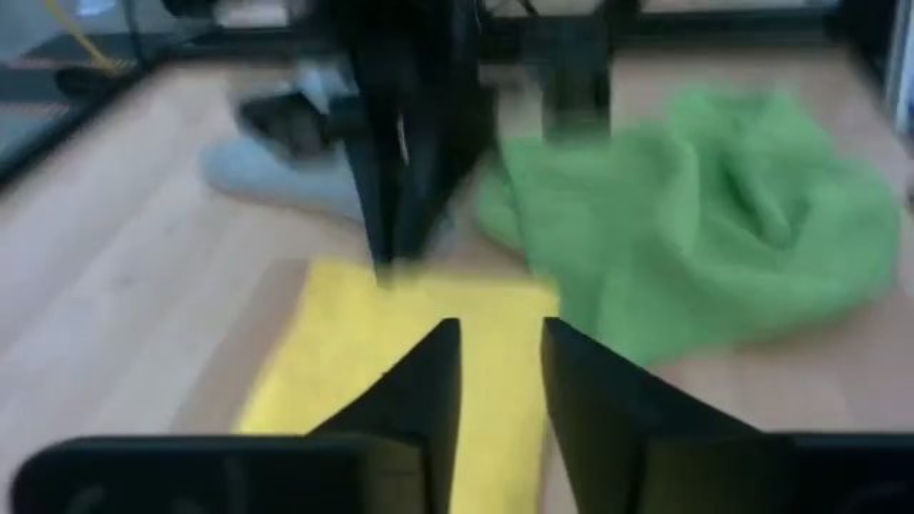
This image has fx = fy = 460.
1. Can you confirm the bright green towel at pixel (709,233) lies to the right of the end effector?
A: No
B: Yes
B
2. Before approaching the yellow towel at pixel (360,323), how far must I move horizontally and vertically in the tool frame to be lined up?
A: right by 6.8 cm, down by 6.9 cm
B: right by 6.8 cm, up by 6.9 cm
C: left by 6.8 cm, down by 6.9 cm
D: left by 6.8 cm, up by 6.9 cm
C
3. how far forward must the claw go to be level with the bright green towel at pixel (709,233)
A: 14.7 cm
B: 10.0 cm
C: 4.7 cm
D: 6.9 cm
A
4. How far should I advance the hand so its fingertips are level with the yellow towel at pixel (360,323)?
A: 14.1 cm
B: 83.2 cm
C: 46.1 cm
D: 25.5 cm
A
